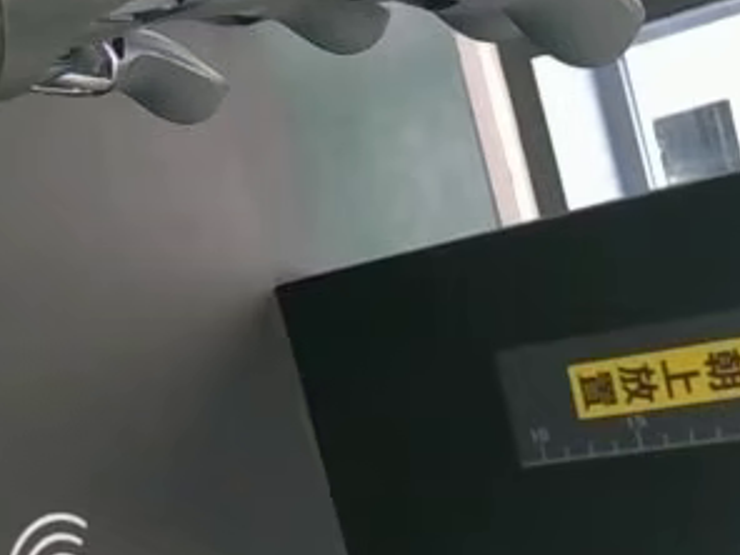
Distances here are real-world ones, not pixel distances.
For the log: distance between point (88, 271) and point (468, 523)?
~18.0 cm
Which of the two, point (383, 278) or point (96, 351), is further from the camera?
point (383, 278)
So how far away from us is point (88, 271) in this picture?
~36.1 cm
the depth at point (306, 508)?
~44.6 cm
